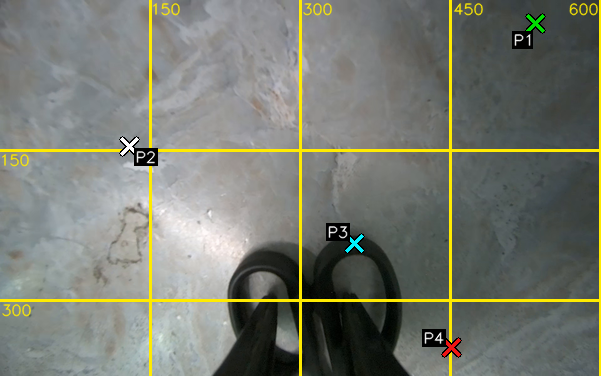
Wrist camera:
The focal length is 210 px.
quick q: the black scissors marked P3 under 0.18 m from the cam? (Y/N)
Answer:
Y
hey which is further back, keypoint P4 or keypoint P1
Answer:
I'd go with keypoint P4.
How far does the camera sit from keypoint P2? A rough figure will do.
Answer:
Depth: 0.08 m.
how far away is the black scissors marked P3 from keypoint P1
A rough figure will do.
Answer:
Straight line: 0.10 m.
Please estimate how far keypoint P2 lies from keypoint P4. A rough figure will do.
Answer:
Straight line: 0.17 m.
